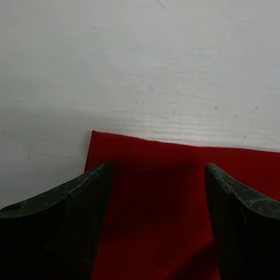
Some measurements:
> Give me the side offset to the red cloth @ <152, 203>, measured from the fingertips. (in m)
0.004 metres to the left
